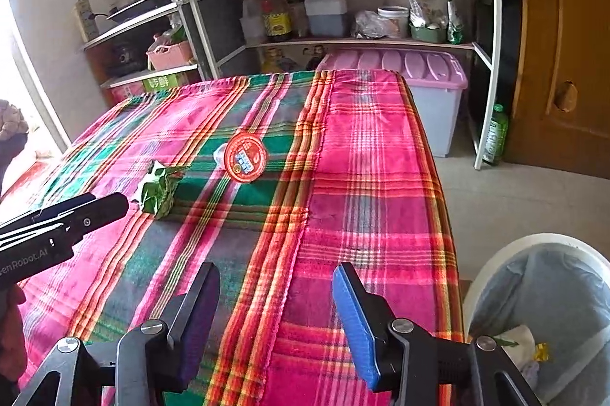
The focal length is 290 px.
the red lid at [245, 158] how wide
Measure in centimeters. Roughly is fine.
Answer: Roughly 4 cm.
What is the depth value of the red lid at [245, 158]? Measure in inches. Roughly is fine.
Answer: About 10 in.
